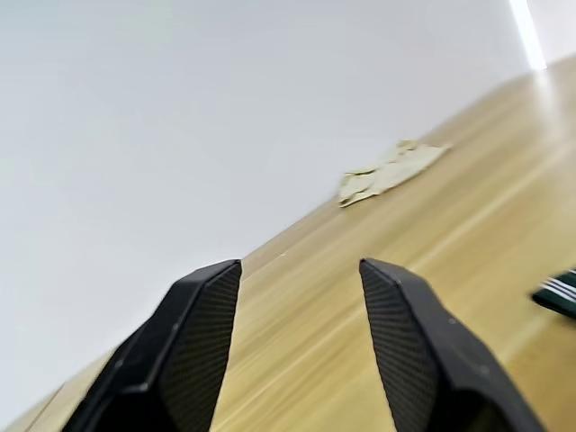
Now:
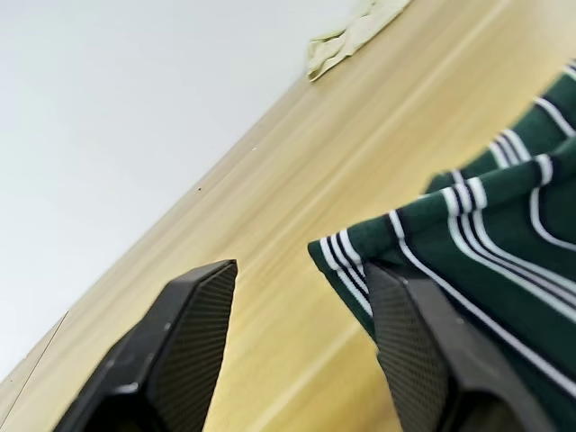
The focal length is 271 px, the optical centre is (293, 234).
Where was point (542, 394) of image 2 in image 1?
on the gripper
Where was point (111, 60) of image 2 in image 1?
[168, 175]
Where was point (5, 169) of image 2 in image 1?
[51, 249]
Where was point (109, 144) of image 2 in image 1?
[148, 238]
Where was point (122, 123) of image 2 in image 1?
[164, 222]
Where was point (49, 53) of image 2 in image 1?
[120, 164]
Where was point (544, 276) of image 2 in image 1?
out of view
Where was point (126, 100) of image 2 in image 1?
[172, 204]
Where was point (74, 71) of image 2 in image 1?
[136, 179]
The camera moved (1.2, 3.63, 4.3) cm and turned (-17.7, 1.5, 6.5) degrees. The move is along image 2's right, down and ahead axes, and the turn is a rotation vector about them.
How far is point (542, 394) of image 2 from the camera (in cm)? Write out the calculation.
In image 1: it moves with the camera, so can't triangulate
Estimated depth ≈ 7.3 cm
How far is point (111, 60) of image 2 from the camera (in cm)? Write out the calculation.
In image 1: (168, 175)
Lens distortion: small
Corrected for the turn = (168, 175) rotated by (17.7, -1.5, -6.5) degrees = (132, 94)
Disparity in y = 94 − 60 = 34 px
Pixels from centre = 94 − 234 = -140 px
Depth = (focal length × move down − pixels from centre × move ahead) ÷ disparity = (271 × 3.63 − (-140) × 4.3) ÷ 34 = (983.73 − (-602)) ÷ 34 = 1585.73 ÷ 34 = 46.6 cm
